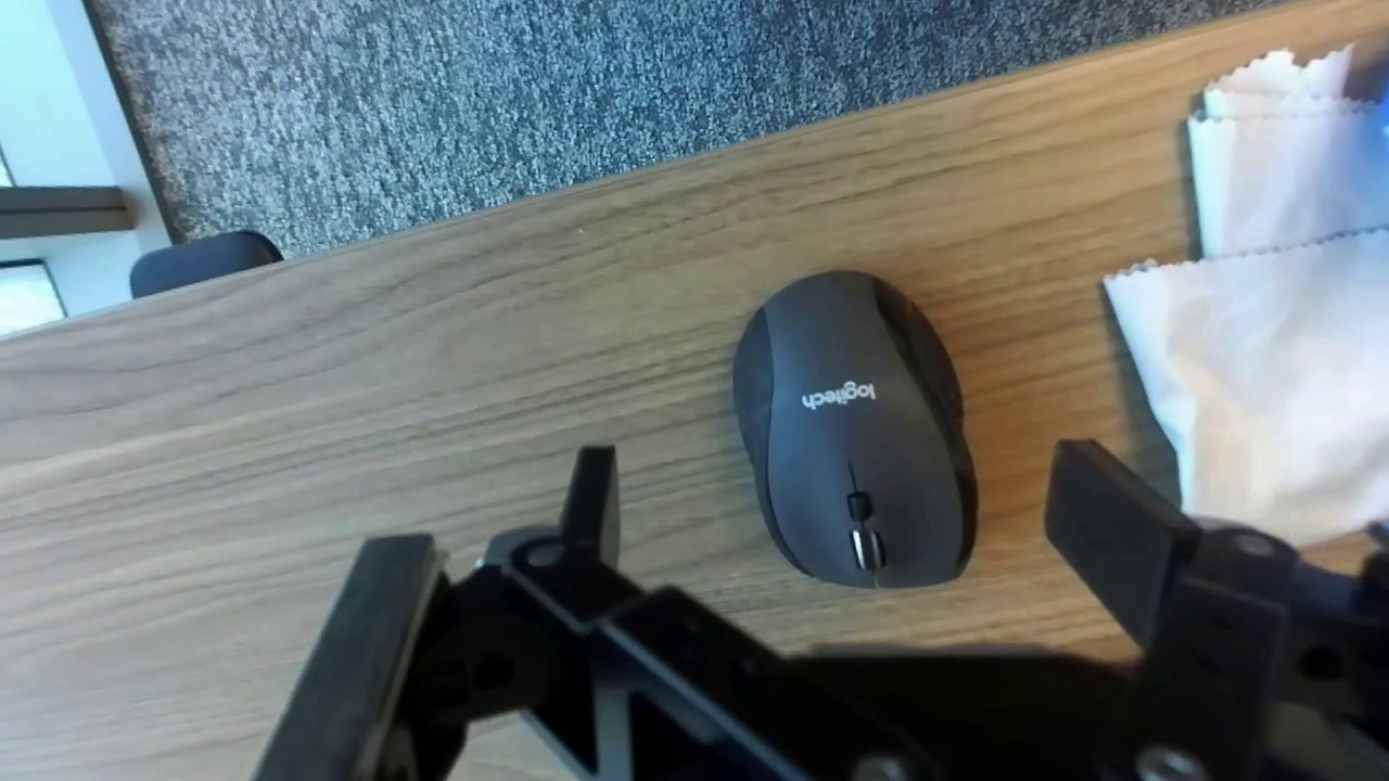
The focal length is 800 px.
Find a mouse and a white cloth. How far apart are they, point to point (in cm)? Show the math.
Mouse: at (836, 434), depth ≈ 22.3 cm
White cloth: at (1291, 380), depth ≈ 22.5 cm
Difference in the image plane ≈ 13.0 cm
Depth difference = 22.5 - 22.3 = 0.2 cm
Straight-line distance = √(difference in the image plane² + depth difference²) = √(13.0² + 0.2²) = 13.0 cm
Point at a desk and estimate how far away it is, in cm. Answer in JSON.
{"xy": [271, 412], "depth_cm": 30.0}
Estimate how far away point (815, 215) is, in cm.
24.9
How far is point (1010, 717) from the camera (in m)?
0.086
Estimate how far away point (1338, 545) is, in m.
0.243
